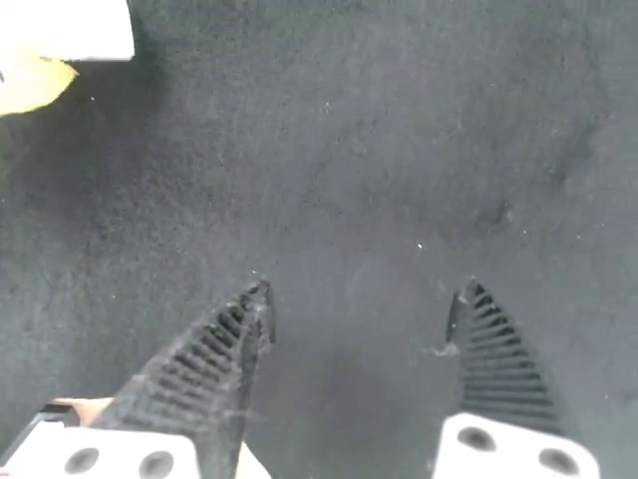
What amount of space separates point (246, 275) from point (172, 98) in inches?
3.16

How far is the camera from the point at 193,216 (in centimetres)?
19.2

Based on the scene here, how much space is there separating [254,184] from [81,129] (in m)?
0.070

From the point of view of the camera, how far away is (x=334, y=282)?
210 millimetres

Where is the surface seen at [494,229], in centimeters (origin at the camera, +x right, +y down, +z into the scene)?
(8.0, -0.5, 21.9)

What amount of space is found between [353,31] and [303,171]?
0.202 feet

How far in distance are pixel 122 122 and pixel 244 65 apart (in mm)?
54

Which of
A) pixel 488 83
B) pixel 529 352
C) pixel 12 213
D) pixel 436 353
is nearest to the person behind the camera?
pixel 529 352

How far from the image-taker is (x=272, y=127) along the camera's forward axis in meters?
0.191

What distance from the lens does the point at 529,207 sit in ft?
0.722

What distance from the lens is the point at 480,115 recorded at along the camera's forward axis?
20.6 cm

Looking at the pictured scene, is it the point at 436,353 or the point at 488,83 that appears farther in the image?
the point at 436,353

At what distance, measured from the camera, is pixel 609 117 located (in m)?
0.217

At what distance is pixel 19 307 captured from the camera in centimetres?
18.7

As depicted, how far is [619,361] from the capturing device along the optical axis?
251 millimetres

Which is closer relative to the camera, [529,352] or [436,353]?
[529,352]

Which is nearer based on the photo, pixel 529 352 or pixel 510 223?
pixel 529 352

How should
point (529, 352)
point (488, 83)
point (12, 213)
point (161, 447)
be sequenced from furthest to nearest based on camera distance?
point (488, 83)
point (12, 213)
point (529, 352)
point (161, 447)

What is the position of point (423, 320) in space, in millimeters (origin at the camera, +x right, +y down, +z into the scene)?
(46, 40, 223)

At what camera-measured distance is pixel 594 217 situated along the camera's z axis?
22.7cm

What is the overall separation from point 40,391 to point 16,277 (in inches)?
2.03

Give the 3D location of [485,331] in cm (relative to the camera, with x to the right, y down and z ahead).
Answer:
(3.7, 2.2, 10.7)

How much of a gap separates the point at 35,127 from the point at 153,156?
4.4 centimetres
